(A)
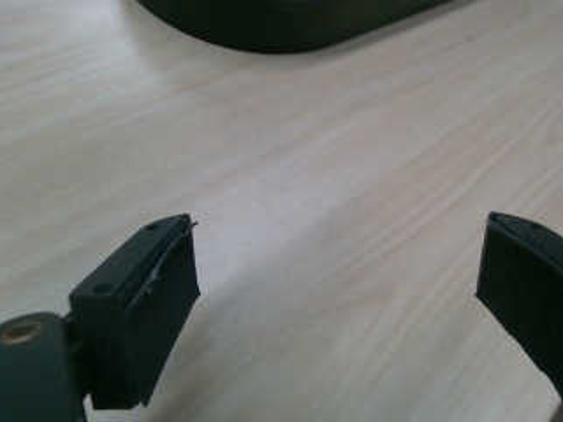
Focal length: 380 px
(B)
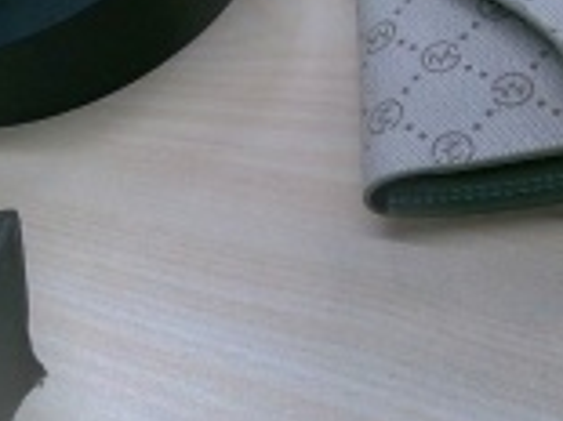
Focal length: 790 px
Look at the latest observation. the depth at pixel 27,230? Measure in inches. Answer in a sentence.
The range from the camera to pixel 27,230 is 8.1 in.

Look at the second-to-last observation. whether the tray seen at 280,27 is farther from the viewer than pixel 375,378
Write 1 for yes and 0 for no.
1

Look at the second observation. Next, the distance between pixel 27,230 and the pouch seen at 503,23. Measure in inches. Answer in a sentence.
The 3D distance between pixel 27,230 and the pouch seen at 503,23 comes to 5.1 in.

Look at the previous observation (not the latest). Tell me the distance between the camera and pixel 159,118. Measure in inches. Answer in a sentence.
From the lens, pixel 159,118 is about 6.3 in away.

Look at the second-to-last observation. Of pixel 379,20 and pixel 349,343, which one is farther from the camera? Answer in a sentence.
Of pixel 349,343 and pixel 379,20, the more remote from the camera is pixel 379,20.

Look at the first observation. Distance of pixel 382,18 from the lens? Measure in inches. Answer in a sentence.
From the lens, pixel 382,18 is about 8.4 in away.

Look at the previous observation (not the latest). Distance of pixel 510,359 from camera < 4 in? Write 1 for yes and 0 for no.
0

